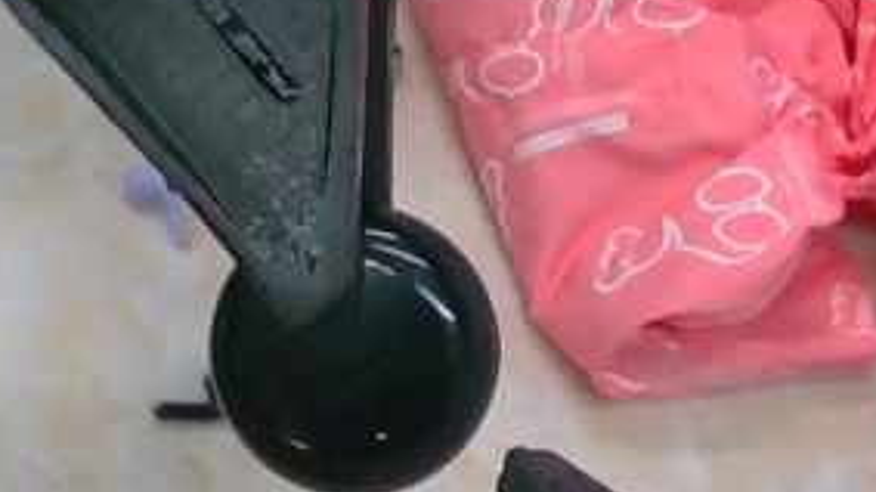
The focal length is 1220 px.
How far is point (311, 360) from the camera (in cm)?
19.7
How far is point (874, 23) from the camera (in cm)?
46.6
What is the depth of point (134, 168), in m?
0.431
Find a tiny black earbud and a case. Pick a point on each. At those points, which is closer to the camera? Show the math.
Tiny black earbud: pixel (184, 410), depth: about 39.0 cm
Case: pixel (357, 363), depth: about 19.5 cm
Comparison: 19.5 < 39.0
Closer: case
